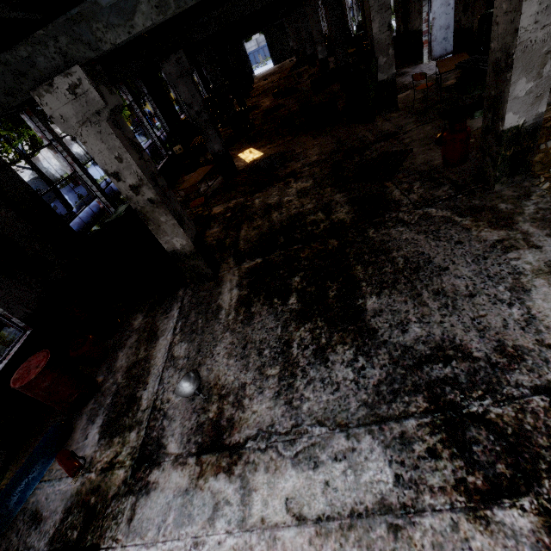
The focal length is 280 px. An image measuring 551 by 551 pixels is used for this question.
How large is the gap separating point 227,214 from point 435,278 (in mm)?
5957

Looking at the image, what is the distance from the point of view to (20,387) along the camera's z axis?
13.4 feet

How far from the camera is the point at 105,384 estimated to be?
493 cm

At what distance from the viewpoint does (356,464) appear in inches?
109

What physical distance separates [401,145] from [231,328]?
6.59 m

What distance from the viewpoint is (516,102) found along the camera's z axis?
3965 mm

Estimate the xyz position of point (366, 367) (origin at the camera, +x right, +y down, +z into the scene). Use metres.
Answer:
(1.14, 1.15, 3.45)

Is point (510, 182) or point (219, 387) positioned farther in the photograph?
point (510, 182)

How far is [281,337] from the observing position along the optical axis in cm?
425

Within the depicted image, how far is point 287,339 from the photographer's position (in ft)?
13.7

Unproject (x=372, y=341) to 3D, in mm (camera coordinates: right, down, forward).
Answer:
(1287, 875, 3662)

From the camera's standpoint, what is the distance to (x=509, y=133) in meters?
4.23

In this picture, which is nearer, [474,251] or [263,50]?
[474,251]

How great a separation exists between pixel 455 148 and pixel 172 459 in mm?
7172

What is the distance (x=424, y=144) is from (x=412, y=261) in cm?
433

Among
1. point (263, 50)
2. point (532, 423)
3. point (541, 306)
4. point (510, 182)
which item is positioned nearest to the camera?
point (532, 423)

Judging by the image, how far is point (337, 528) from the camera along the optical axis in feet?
8.18

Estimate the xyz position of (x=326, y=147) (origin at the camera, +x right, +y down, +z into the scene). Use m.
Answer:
(1.71, -4.27, 9.20)

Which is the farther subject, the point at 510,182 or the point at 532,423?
the point at 510,182

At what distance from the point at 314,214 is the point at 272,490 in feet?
17.1

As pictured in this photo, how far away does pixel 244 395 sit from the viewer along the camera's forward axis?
3.77 meters

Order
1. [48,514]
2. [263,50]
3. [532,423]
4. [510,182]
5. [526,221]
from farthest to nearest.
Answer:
[263,50]
[510,182]
[526,221]
[48,514]
[532,423]

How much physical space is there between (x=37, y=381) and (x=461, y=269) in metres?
6.49
